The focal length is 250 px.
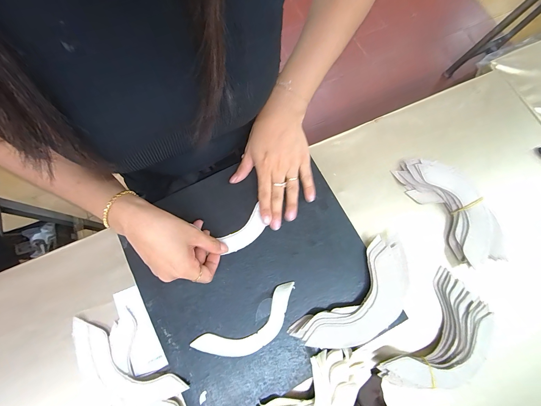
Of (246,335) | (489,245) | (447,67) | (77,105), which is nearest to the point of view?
(77,105)

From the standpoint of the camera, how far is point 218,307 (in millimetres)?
331

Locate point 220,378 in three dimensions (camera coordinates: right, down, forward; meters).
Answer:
(-0.063, 0.219, 0.309)

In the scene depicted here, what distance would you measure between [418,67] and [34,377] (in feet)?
5.80

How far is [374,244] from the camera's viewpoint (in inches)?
13.59

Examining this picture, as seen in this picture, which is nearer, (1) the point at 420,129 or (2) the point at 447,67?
(1) the point at 420,129

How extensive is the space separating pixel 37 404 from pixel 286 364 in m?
0.33

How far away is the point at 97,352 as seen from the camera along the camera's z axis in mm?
329

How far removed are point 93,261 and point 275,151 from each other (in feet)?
1.01

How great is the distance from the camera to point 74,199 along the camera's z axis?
29.0 centimetres

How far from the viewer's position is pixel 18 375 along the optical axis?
1.078ft

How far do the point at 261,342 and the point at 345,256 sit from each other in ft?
0.52

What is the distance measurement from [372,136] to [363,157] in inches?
1.78

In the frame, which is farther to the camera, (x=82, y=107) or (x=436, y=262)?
(x=436, y=262)

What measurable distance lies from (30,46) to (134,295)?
311mm

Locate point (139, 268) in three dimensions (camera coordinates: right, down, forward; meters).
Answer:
(-0.183, 0.092, 0.344)

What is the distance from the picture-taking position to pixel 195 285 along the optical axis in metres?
0.34

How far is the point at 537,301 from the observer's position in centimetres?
37.7

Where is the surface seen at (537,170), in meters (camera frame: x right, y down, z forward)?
(0.437, -0.053, 0.405)

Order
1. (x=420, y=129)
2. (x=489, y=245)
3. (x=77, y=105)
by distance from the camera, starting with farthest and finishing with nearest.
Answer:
(x=420, y=129), (x=489, y=245), (x=77, y=105)

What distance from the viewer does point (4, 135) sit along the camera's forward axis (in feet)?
0.57

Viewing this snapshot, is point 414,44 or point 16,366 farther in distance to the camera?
point 414,44

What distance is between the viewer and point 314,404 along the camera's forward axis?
0.30 metres
